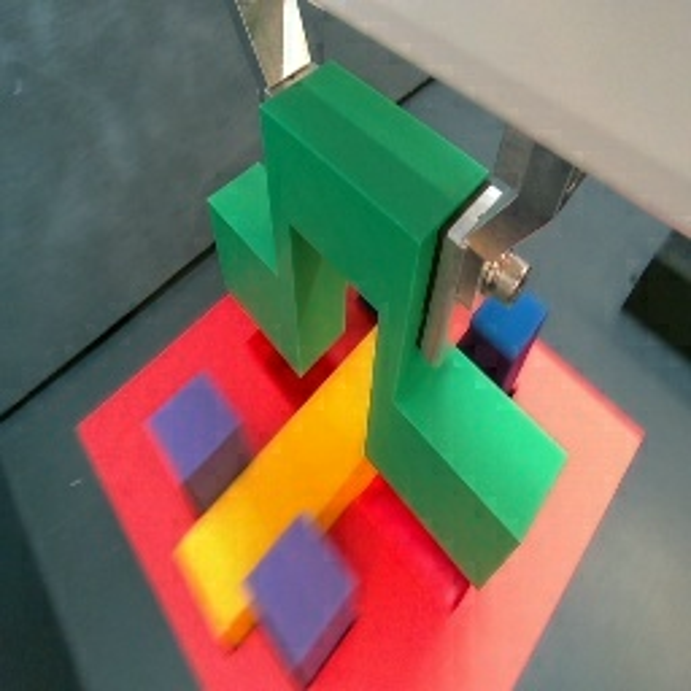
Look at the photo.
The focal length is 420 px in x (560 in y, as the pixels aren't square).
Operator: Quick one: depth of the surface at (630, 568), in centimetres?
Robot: 25.6
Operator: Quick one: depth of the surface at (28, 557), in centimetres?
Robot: 26.0
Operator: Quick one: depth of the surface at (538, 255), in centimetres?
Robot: 36.9
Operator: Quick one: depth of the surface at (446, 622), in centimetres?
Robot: 19.7
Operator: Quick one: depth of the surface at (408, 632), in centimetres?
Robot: 19.5
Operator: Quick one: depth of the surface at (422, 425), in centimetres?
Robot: 14.8
